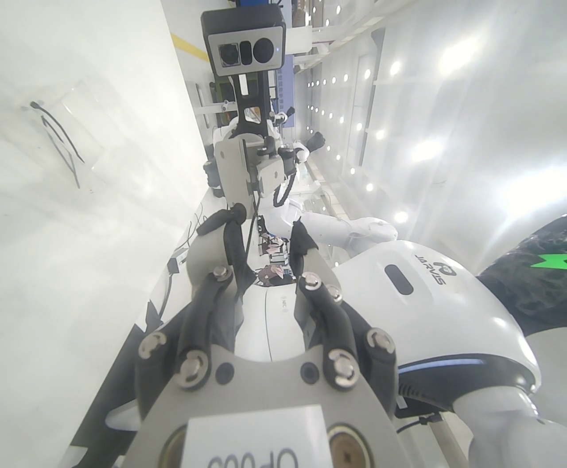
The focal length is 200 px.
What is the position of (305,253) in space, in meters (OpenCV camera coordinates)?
(0.018, 0.011, 0.109)

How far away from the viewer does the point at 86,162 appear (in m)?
0.28

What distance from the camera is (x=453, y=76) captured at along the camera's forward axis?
122.22 inches

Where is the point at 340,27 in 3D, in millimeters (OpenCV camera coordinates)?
(1707, -5125, 4949)

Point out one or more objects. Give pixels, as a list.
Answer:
- clear bag [86, 123]

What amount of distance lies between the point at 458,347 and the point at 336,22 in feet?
25.68

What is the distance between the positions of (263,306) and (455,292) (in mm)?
339

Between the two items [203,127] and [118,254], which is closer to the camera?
[118,254]

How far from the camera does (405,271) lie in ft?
1.21

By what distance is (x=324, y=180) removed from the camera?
6513mm

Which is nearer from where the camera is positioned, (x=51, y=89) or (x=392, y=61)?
(x=51, y=89)

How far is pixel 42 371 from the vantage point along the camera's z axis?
0.21 m

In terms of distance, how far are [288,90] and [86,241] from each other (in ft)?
21.78

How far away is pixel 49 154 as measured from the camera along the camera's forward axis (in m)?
0.24

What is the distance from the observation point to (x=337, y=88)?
595.4cm

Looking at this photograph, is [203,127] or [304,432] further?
[203,127]

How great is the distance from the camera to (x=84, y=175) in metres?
0.28
